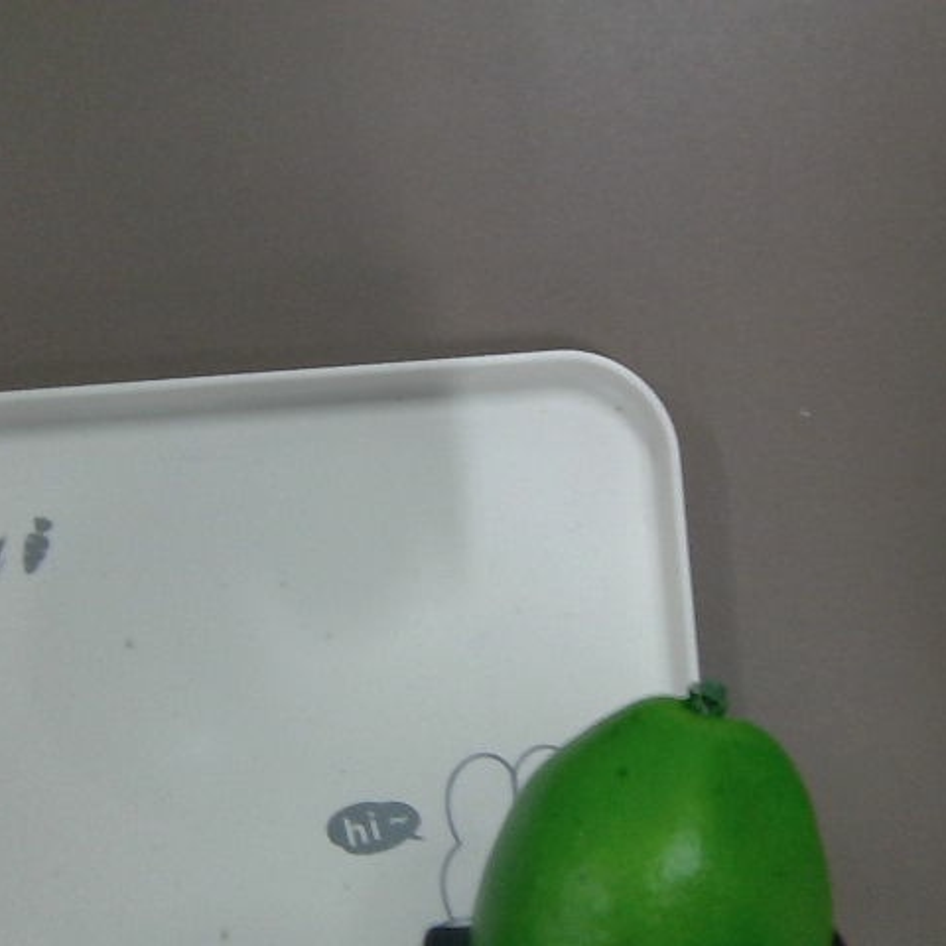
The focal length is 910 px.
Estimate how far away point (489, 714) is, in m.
0.29
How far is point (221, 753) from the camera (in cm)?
28.0
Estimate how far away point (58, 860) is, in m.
0.28
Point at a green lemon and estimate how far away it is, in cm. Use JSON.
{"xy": [663, 832], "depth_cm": 13.4}
